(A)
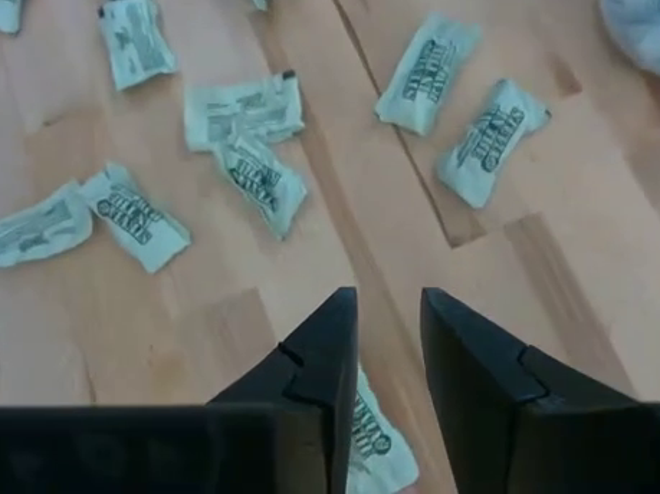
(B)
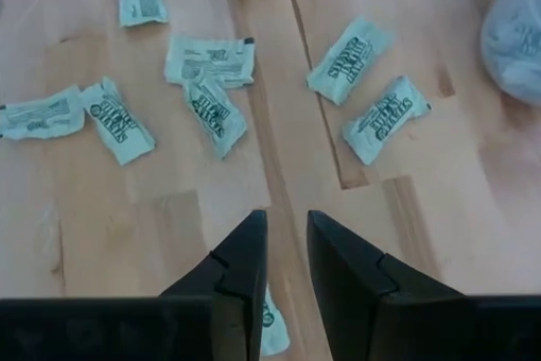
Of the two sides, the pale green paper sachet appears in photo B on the left.
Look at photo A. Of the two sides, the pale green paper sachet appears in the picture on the left.
